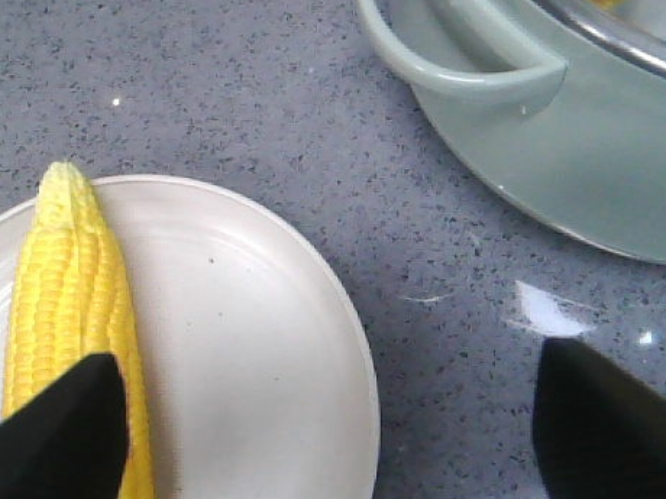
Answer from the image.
Q1. How far to the side of the end effector does the cream plate lie? Report lengths in centimetres. No need to be exact. Don't use digits.
A1. left by three centimetres

Q2. Looking at this wrist-camera photo, should the end effector go up or down to be pointed right at the pot?
A2. up

Q3. Sideways distance, fingertips to the pot? Report lengths in centimetres. No need to be exact. Don't use digits.
A3. right by nine centimetres

Q4. What's the along-axis gap between the gripper tips and the pot? Report lengths in centimetres. No need to be exact. Don't use digits.
A4. ten centimetres

Q5. Where along the depth axis is the cream plate, counting from the camera? Report lengths in centimetres. No need to be exact. Don't use digits.
A5. twenty-nine centimetres

